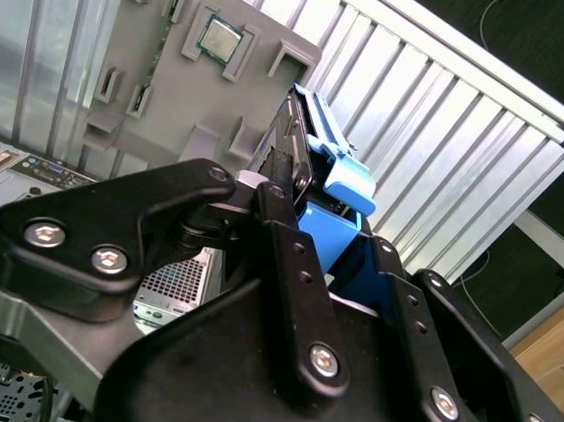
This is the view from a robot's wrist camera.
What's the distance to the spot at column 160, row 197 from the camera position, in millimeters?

Around 89 millimeters.

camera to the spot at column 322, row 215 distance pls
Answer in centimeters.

Estimated at 12.3 centimeters.

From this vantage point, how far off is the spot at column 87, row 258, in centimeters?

I'd estimate 6.5 centimeters.

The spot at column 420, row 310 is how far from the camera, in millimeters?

Maybe 92 millimeters.

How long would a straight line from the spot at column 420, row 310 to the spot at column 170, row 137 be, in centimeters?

roughly 39.7 centimeters

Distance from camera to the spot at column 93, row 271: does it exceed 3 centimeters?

yep

